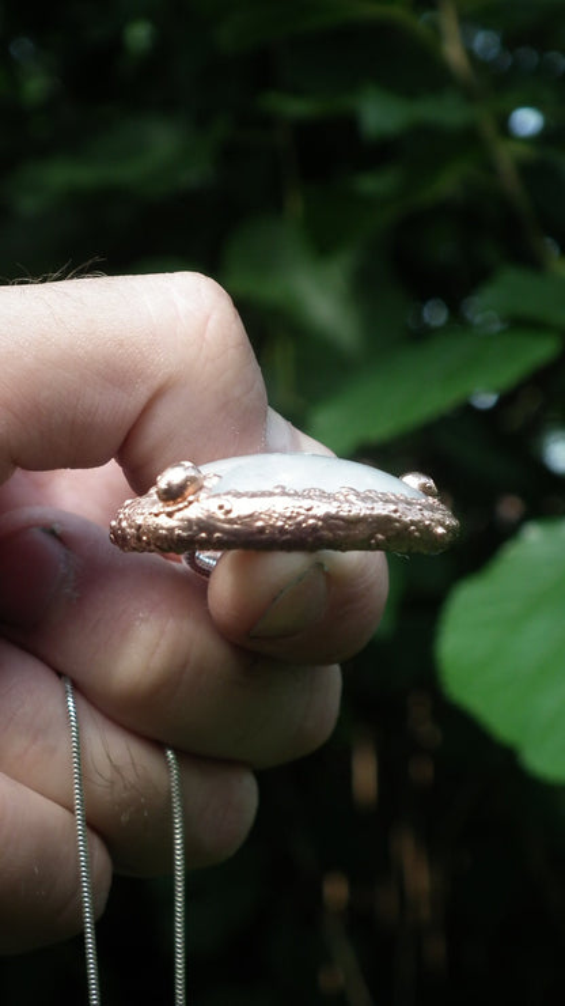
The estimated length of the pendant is 4 centimetres.
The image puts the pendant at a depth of 22 centimetres.
